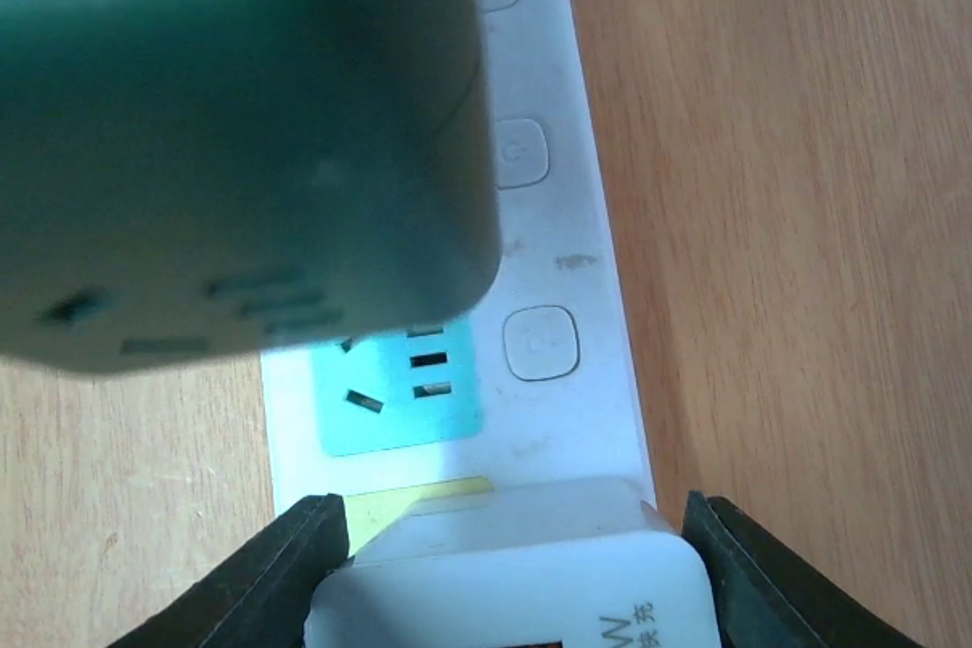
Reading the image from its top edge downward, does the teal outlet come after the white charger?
no
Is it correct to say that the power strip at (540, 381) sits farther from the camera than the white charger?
yes
